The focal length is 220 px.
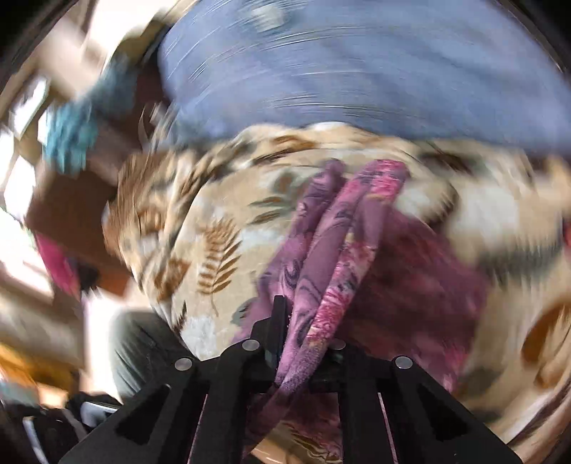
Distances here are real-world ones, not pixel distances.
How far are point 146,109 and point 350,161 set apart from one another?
0.748 m

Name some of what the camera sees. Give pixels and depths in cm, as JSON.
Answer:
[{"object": "leaf-print blanket", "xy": [214, 228], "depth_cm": 43.3}]

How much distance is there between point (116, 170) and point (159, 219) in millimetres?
351

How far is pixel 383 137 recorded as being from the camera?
311mm

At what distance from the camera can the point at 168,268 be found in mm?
450

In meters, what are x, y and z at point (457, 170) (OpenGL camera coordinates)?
(0.249, 0.110, -0.241)

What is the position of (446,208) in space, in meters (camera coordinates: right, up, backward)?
(0.202, 0.045, -0.225)

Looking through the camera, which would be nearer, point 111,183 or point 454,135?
point 454,135

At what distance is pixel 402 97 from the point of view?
253 millimetres

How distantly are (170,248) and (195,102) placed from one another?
1.444ft

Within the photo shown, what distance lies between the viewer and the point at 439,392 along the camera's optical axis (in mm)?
47

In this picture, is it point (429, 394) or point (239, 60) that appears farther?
point (239, 60)

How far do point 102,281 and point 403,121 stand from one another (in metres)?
1.902

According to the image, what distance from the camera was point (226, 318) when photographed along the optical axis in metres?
0.342

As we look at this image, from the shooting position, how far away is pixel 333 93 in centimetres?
32.3

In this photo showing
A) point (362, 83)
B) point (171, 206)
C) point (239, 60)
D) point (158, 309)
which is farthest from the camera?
point (171, 206)

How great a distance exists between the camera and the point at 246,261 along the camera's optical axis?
1.180 ft

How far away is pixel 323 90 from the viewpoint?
32.7 centimetres
